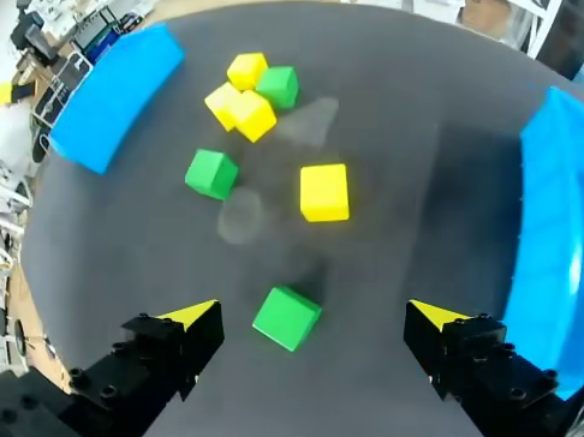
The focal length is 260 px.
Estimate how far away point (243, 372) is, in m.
0.158
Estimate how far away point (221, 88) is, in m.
0.209
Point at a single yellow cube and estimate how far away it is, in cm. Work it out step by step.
Pixel: (326, 191)
Opposite edges: (299, 194), (347, 192)
Size in the image = √((347 - 299)² + (194 - 192)²) = 48 px
Actual size ≈ 3.1 cm
Distance from the camera = focal length × actual size / size in the image = 260 × 3.1 / 48 = 16.8 cm
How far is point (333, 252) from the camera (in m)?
0.178
